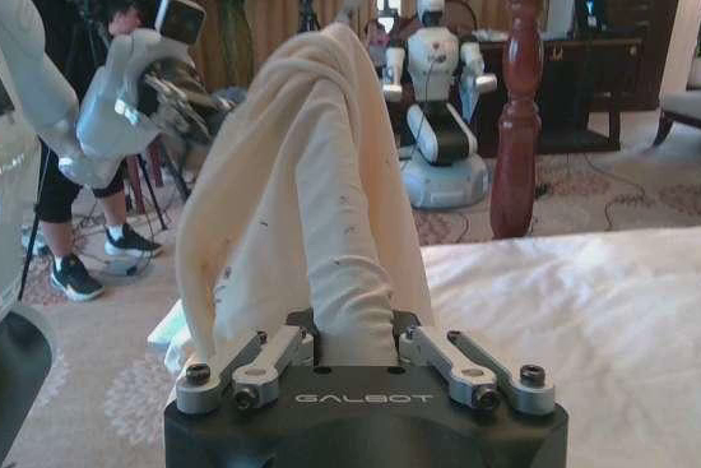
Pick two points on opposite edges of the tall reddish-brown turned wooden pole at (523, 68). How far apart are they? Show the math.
Actual size ≈ 7.9 cm
Opposite edges: (504, 67), (542, 69)
Size in the image = √((542 - 504)² + (69 - 67)²) = 38 px
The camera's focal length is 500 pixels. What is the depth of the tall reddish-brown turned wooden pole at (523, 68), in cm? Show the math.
Distance from the camera = focal length × actual size / size in the image = 500 × 7.9 / 38 = 103.9 cm
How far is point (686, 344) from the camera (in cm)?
69.2
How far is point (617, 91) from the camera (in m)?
3.794
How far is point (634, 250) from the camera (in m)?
0.947
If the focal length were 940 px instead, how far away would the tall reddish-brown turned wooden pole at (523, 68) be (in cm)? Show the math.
Distance from the camera = focal length × actual size / size in the image = 940 × 7.9 / 38 = 195.4 cm
